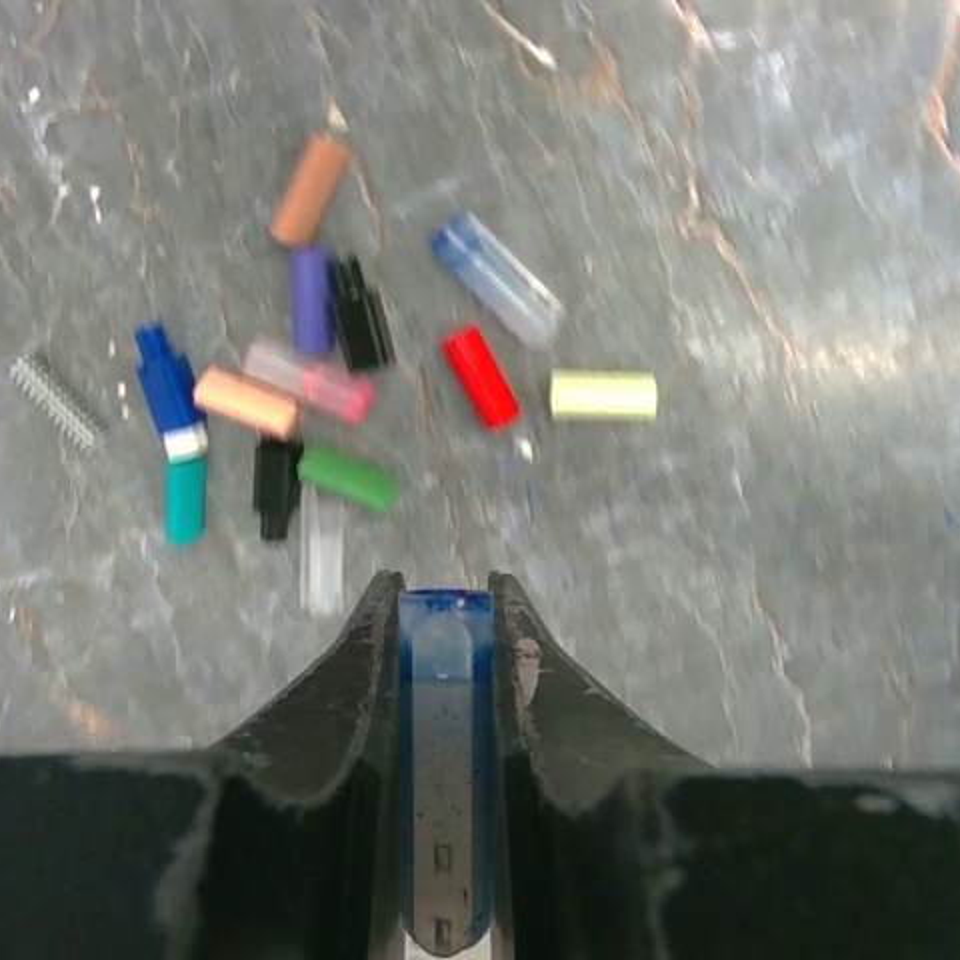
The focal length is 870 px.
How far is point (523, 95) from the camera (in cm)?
23.5
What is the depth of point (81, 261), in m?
0.27
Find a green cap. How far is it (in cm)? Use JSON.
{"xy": [351, 479], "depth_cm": 27.0}
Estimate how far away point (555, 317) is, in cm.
25.0
